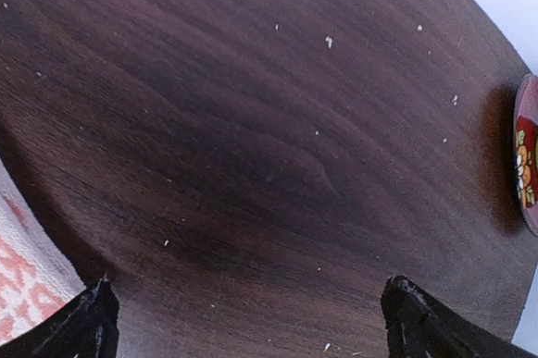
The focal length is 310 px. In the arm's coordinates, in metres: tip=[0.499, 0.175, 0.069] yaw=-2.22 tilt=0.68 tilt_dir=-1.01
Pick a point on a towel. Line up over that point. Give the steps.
Towel: pixel (10, 278)
Where the gripper would land: (223, 272)
Error right in the picture ~ -0.090 m
Error up in the picture ~ -0.002 m
Picture right, in the arm's axes = (cos(yaw), sin(yaw)) = (cos(-2.22), sin(-2.22)) = (-0.605, -0.797)
Picture up, in the arm's axes = (-sin(yaw), cos(yaw)) = (0.797, -0.605)
Move = error right * picture right + error up * picture up = -0.090 * (-0.605, -0.797) + (-0.002) * (0.797, -0.605) = (0.053, 0.073) m
New position = tip + move = (0.499, 0.175) + (0.053, 0.073) = (0.552, 0.248) m
Distance to move = sqrt(0.053**2 + 0.073**2) = 0.090 m
Already lined up (within 0.02 m)? 0.090 >= 0.02, so no
